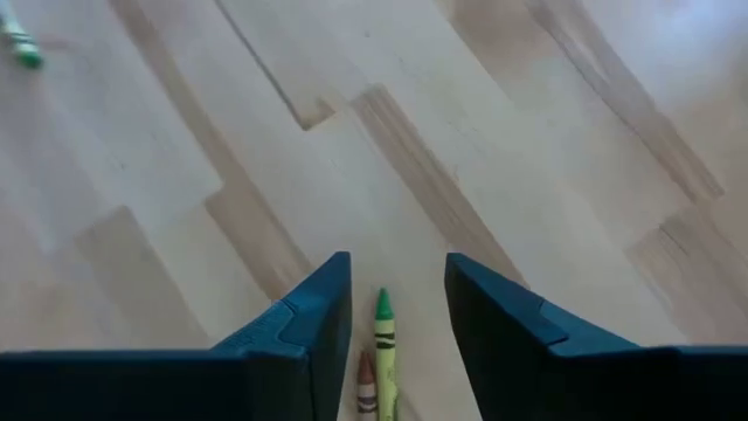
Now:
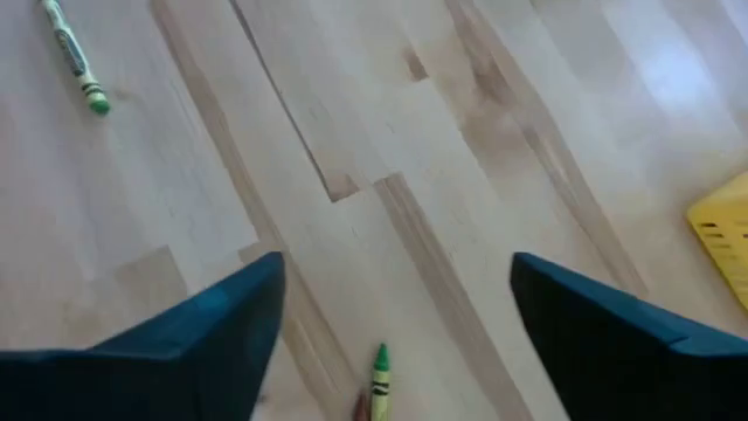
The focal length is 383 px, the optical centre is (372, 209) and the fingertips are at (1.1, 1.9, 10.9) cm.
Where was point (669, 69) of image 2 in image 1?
out of view
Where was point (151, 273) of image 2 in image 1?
[112, 236]
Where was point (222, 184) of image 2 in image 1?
[175, 127]
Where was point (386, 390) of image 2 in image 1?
[392, 341]
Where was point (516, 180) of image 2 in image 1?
[528, 72]
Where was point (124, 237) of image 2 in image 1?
[78, 202]
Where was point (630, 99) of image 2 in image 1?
out of view
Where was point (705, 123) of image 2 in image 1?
out of view
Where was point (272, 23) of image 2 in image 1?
out of view
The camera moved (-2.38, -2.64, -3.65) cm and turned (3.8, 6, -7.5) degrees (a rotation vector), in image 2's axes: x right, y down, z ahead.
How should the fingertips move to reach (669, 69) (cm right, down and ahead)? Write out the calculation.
Same point in image 1: out of view, so can't triangulate
Depth ≈ 25.1 cm
Right of the camera ≈ 19.8 cm
Down from the camera ≈ -9.3 cm
Offset = (right, down, depth) − fingertips = (19.8, -9.3, 25.1) − (1.1, 1.9, 10.9) = (18.7, -11.2, 14.2) cm
Would the fingertips close on that exact spot? no
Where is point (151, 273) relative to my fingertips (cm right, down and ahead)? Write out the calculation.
Same point in image 1: (112, 236)
Lens distortion: small
Corrected for the turn = (112, 236) rotated by (-3.8, -6, 7.5) degrees = (44, 225)
Disparity in x = 44 − 151 = -107 px
Pixels from centre = 44 − 372 = -328 px
Depth = (focal length × move right − pixels from centre × move ahead) ÷ disparity = (383 × (-2.38) − (-328) × (-3.65)) ÷ (-107) = (-911.54 − 1197.2) ÷ (-107) = -2108.74 ÷ (-107) = 19.7 cm
Right of the camera = (x − centre x) × depth ÷ focal length = (151 − 372) × 19.7 ÷ 383 = -11.4 cm
Down from the camera = (y − centre y) × depth ÷ focal length = (273 − 209) × 19.7 ÷ 383 = 3.3 cm
Offset = (right, down, depth) − fingertips = (-11.4, 3.3, 19.7) − (1.1, 1.9, 10.9) = (-12.5, 1.4, 8.8) cm
Would the fingertips close on that exact spot? no
